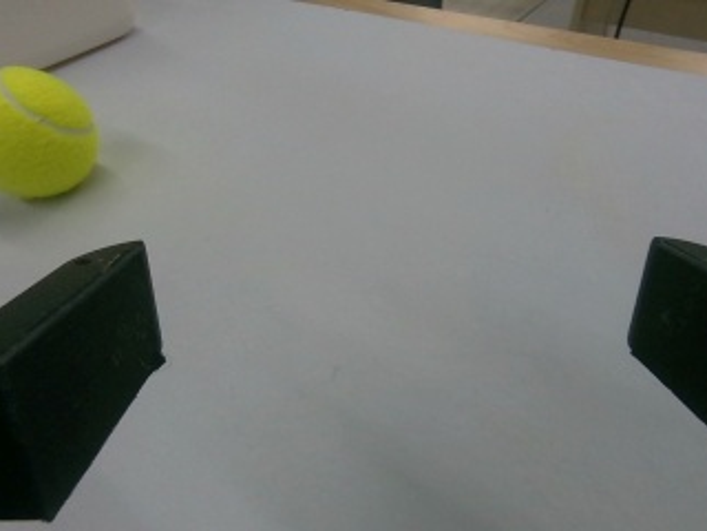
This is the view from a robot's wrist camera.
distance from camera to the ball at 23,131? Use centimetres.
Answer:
Approximately 22.8 centimetres.
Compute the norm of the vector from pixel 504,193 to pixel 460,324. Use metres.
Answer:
Approximately 0.093 metres.
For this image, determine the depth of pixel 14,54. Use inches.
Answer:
Approximately 14.2 inches.
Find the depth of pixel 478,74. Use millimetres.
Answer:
Approximately 354 millimetres.
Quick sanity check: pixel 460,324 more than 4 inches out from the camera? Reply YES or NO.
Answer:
YES.
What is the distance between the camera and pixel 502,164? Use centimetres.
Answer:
Approximately 27.2 centimetres.
